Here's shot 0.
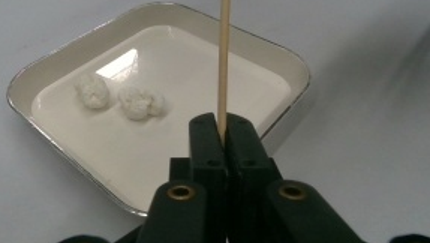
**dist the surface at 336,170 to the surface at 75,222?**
The real-world distance between the surface at 336,170 and the surface at 75,222 is approximately 0.139 m.

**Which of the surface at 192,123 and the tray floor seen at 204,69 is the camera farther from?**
Looking at the surface at 192,123 and the tray floor seen at 204,69, the one further back is the tray floor seen at 204,69.

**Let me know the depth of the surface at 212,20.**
The surface at 212,20 lies at roughly 0.248 m from the camera.

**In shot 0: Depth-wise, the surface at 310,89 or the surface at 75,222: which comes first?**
Between the surface at 310,89 and the surface at 75,222, the lens is nearest to the surface at 75,222.

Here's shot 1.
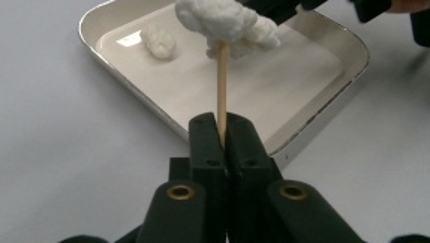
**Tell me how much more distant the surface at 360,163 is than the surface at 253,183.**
Along the optical axis, the surface at 360,163 is offset behind the surface at 253,183 by 0.110 m.

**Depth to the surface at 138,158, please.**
The surface at 138,158 is at a depth of 0.165 m.

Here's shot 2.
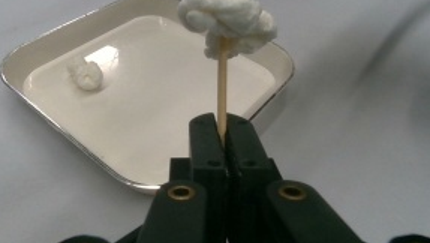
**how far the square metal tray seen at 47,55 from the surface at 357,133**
The square metal tray seen at 47,55 and the surface at 357,133 are 0.213 m apart.

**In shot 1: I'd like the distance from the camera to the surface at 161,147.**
From the lens, the surface at 161,147 is about 0.171 m away.

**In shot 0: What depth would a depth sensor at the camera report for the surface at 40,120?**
The z-distance from the camera to the surface at 40,120 is 0.193 m.

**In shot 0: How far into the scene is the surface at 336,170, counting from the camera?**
The camera's distance to the surface at 336,170 comes out to 0.184 m.

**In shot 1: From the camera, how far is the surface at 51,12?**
The distance from the camera to the surface at 51,12 is 0.228 m.

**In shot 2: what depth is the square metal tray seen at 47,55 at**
From the lens, the square metal tray seen at 47,55 is about 0.217 m away.

